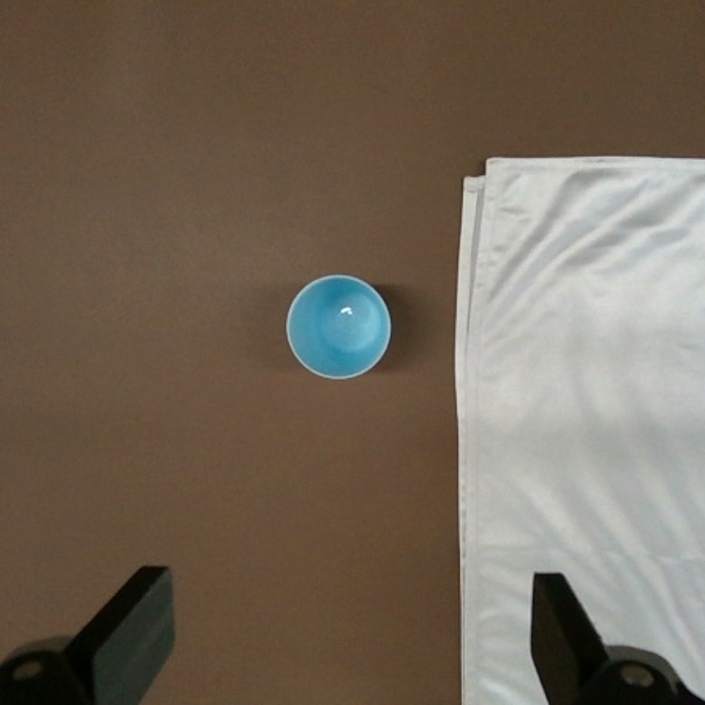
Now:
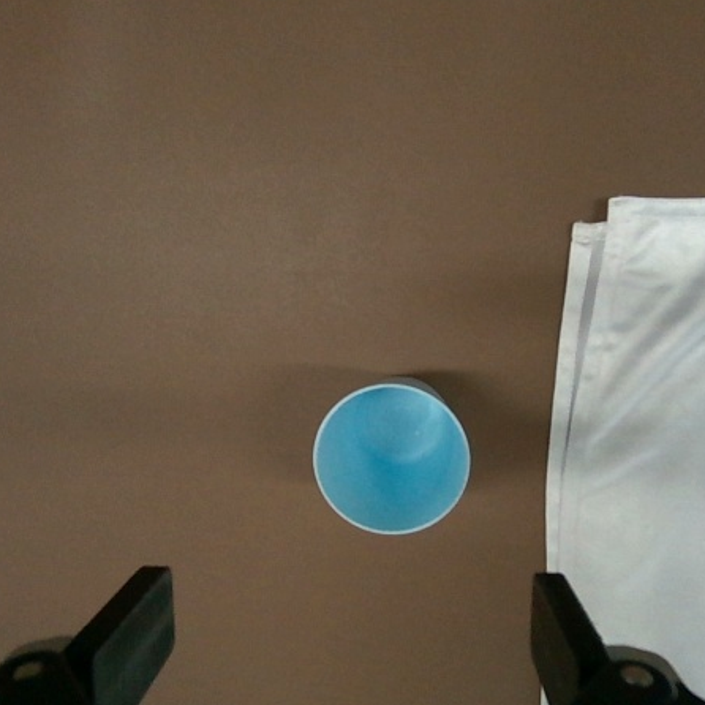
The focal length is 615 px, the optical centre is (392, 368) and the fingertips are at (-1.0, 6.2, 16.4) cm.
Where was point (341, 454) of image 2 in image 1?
[307, 333]
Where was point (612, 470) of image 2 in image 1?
[499, 351]
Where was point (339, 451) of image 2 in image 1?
[303, 329]
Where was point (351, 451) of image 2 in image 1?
[313, 335]
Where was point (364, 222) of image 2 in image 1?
[320, 180]
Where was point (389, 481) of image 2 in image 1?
[339, 356]
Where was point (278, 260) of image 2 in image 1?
[260, 209]
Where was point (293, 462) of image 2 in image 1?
[272, 351]
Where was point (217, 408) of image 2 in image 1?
[216, 315]
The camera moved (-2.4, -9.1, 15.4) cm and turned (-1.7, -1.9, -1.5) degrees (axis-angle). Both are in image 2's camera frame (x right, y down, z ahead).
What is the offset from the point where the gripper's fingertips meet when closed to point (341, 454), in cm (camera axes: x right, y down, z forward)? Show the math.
Same point in image 1: (307, 333)
Lens distortion: small
Corrected for the turn = (307, 333) rotated by (1.7, 1.9, 1.5) degrees = (329, 313)
Parallax in y = 313 − 454 = -141 px
Pixels from centre = 313 − 368 = -55 px
Depth = (focal length × move down − pixels from centre × move ahead) ÷ parallax = (615 × (-9.1) − (-55) × 15.4) ÷ (-141) = (-5596.5 − (-847)) ÷ (-141) = -4749.5 ÷ (-141) = 33.7 cm
Right of the camera = (x − centre x) × depth ÷ focal length = (341 − 392) × 33.7 ÷ 615 = -2.8 cm
Down from the camera = (y − centre y) × depth ÷ focal length = (454 − 368) × 33.7 ÷ 615 = 4.7 cm
From the fingertips = (right, down, depth) − fingertips = (-2.8, 4.7, 33.7) − (-1.0, 6.2, 16.4) = (-1.8, -1.5, 17.3) cm
Between the fingers? no
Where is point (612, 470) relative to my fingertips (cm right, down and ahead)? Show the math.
Same point in image 1: (499, 351)
Lens distortion: small
Corrected for the turn = (499, 351) rotated by (1.7, 1.9, 1.5) degrees = (521, 336)
Parallax in y = 336 − 470 = -134 px
Pixels from centre = 336 − 368 = -32 px
Depth = (focal length × move down − pixels from centre × move ahead) ÷ parallax = (615 × (-9.1) − (-32) × 15.4) ÷ (-134) = (-5596.5 − (-492.8)) ÷ (-134) = -5103.7 ÷ (-134) = 38.1 cm
Right of the camera = (x − centre x) × depth ÷ focal length = (612 − 392) × 38.1 ÷ 615 = 13.6 cm
Down from the camera = (y − centre y) × depth ÷ focal length = (470 − 368) × 38.1 ÷ 615 = 6.3 cm
From the fingertips = (right, down, depth) − fingertips = (13.6, 6.3, 38.1) − (-1.0, 6.2, 16.4) = (14.6, 0.1, 21.7) cm
Between the fingers? no
